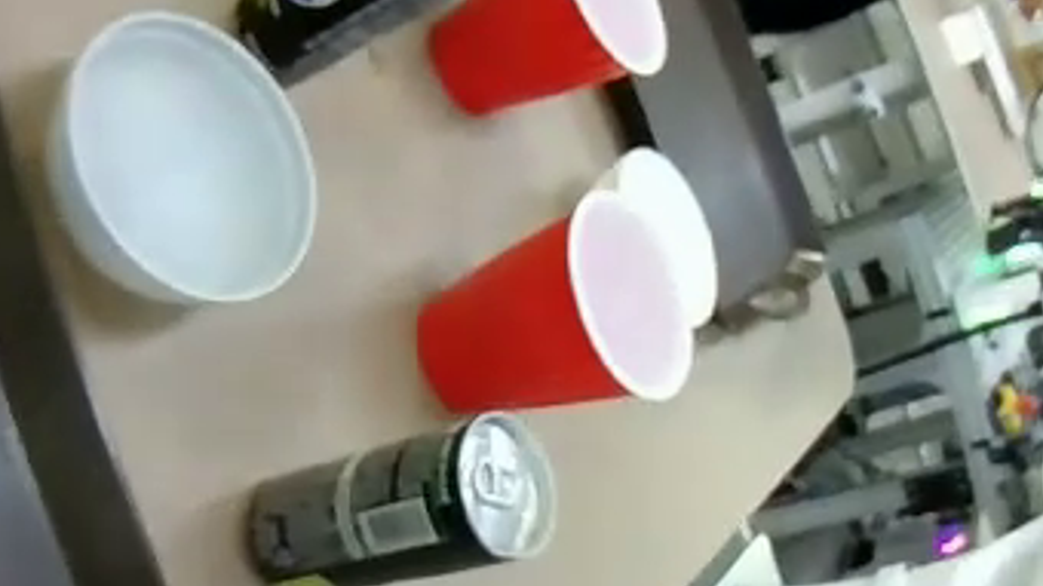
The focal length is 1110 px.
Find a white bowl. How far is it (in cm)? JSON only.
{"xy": [182, 167], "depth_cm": 46.0}
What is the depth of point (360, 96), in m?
0.576
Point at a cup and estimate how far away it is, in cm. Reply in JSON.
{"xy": [572, 13], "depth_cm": 55.6}
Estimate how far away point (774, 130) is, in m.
0.973
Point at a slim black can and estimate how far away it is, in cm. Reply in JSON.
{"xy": [455, 498], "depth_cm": 37.9}
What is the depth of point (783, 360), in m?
0.901
